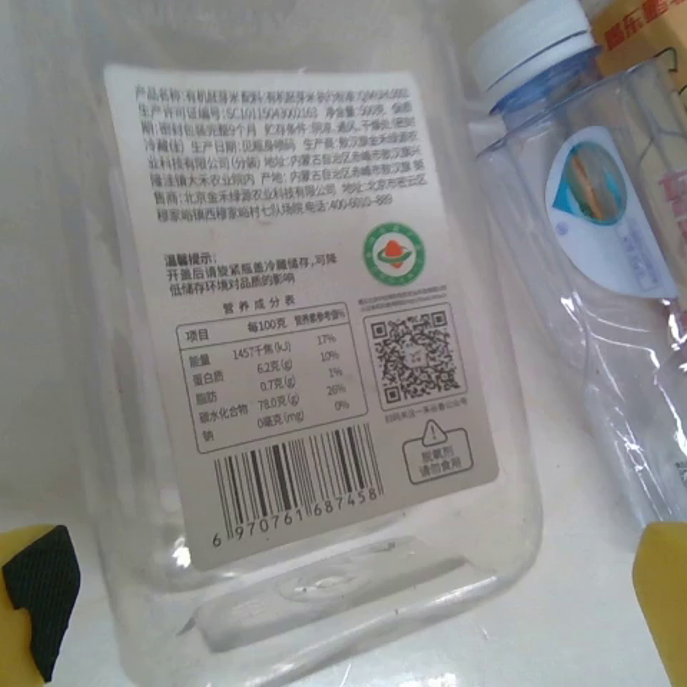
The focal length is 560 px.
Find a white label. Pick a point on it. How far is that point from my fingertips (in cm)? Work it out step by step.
Where the fingertips would meet: pixel (353, 552), depth ≈ 9.4 cm
White label: pixel (603, 228), depth ≈ 18.7 cm
Forward = object depth − fingertip depth = 18.7 − 9.4 = 9.3 cm
Right of the fingertips ≈ 8.5 cm
Down from the fingertips ≈ -7.3 cm
Distance = √(forward² + right² + down²) = √(9.3² + 8.5² + (-7.3)²) = 14.6 cm
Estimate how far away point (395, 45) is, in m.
0.173
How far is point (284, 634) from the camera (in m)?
0.143
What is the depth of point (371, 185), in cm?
16.4
